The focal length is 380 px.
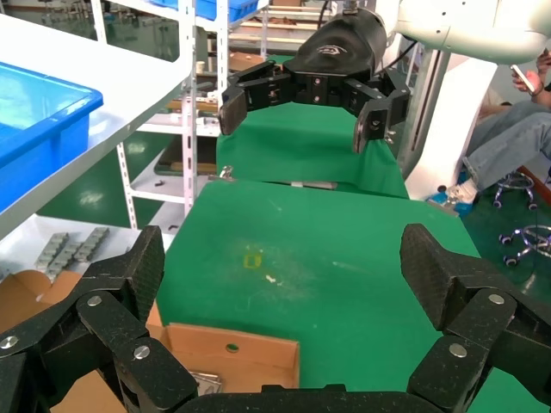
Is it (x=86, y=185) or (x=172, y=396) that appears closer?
(x=172, y=396)

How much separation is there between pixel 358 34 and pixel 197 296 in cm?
45.1

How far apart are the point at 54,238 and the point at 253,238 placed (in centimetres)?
45.0

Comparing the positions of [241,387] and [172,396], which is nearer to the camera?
[172,396]

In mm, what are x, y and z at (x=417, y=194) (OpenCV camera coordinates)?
(750, -66, 2020)

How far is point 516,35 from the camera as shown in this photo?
493 millimetres

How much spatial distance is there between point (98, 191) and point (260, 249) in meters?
1.796

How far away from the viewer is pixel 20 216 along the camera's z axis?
1.026ft

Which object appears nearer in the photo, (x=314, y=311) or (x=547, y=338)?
(x=547, y=338)

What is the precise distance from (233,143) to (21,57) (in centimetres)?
83.1

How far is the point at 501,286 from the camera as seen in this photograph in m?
0.113

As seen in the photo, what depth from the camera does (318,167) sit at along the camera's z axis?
1392mm

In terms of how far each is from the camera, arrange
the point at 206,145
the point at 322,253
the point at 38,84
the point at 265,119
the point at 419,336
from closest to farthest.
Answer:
the point at 38,84 < the point at 419,336 < the point at 322,253 < the point at 265,119 < the point at 206,145

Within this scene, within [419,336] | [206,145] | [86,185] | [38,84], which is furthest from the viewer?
[86,185]

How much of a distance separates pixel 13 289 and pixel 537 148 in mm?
1992

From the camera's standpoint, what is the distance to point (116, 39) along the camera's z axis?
11.841 feet

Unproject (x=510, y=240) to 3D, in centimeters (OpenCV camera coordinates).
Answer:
(139.3, 20.3, 228.1)

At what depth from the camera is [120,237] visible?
0.847 meters

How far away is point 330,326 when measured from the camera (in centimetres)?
57.8

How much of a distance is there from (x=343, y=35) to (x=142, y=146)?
258.3 centimetres

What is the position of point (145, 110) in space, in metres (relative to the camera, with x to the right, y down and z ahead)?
(-0.186, -0.136, 0.524)

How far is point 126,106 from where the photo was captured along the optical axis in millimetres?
525

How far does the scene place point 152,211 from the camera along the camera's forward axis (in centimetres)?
197.2
